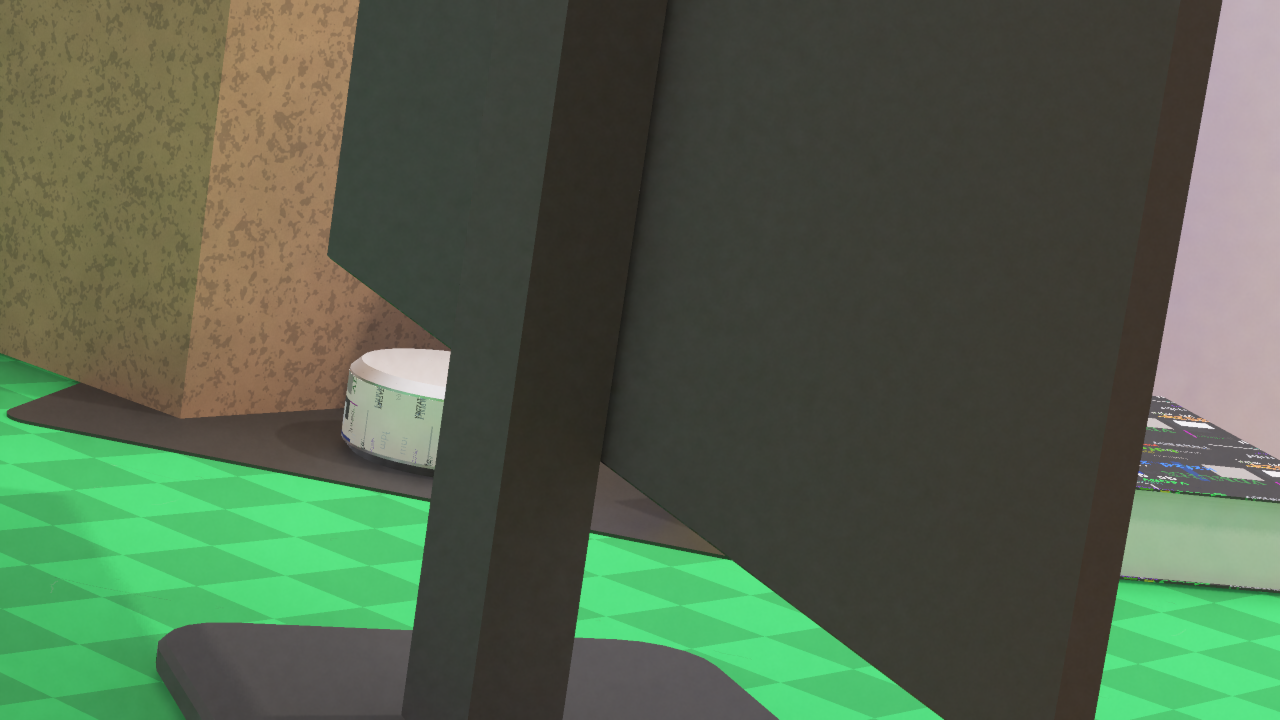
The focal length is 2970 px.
Identify whichever of pixel <1018, 387> and pixel <288, 190> lies farther from the camera. -> Pixel <288, 190>.
What distance separates pixel <288, 190> from pixel <804, 629>? (Unit: meters) -> 0.313 meters.
What's the straight distance from pixel <1206, 162> over to pixel <654, 531>? (Unit: meters) -> 2.979 meters.
Pixel <654, 531> — depth? (Unit: meters) -> 1.085 meters.
What's the as-the-crow-flies distance from pixel <443, 304> to pixel <1018, 387>? (Unit: meters) -> 0.359 meters.
